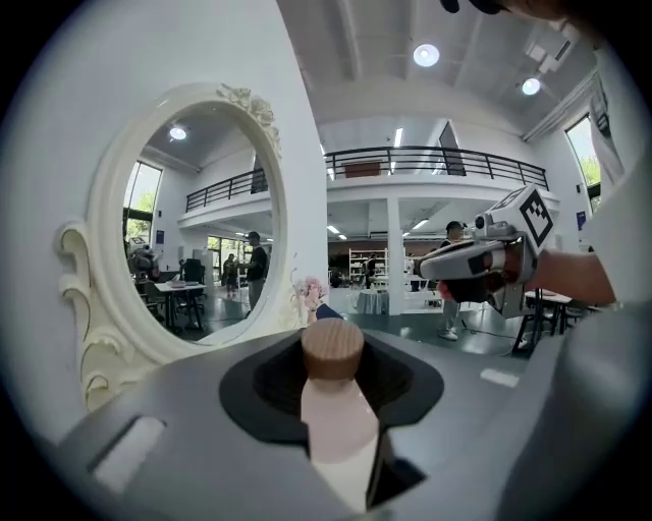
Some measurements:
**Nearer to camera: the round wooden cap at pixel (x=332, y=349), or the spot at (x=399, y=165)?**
round wooden cap at pixel (x=332, y=349)

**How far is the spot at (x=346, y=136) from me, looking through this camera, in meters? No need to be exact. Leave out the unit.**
3.75

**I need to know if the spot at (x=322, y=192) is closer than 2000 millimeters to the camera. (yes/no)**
yes

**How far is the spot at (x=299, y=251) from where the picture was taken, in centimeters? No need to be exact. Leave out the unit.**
64

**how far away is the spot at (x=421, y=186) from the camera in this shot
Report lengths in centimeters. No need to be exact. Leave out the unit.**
268

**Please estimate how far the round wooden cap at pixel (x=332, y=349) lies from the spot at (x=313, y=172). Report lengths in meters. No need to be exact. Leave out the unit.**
0.99

